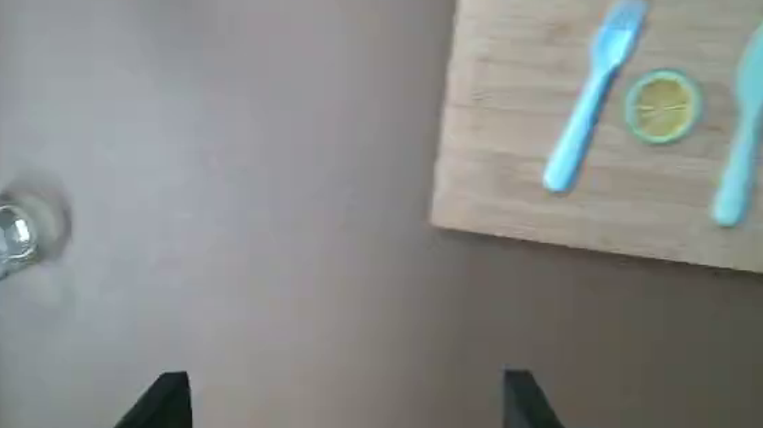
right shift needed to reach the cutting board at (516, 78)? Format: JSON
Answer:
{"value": true}
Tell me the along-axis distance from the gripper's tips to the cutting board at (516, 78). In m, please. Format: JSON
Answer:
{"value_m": 0.306}
